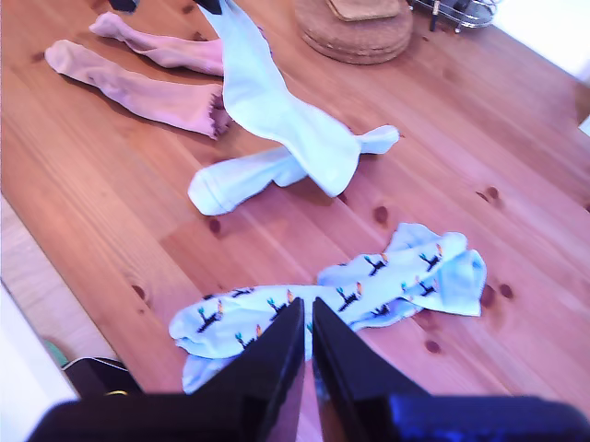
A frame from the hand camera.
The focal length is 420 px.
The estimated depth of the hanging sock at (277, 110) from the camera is 0.381 m.
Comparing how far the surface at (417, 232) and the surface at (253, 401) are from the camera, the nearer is the surface at (253, 401).
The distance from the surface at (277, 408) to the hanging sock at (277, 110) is 0.331 m.
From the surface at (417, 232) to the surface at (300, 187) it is 0.138 m.
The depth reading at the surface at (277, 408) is 0.080 m.
